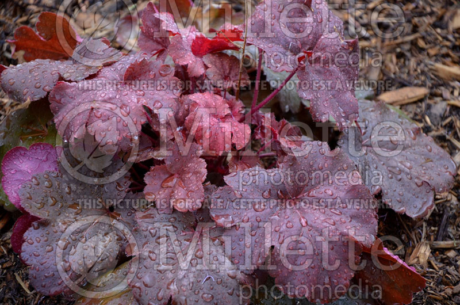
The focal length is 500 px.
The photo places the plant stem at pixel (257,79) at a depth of 32.2 cm.
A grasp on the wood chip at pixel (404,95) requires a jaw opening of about 1.3 cm.
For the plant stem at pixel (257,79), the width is 0.3 cm.
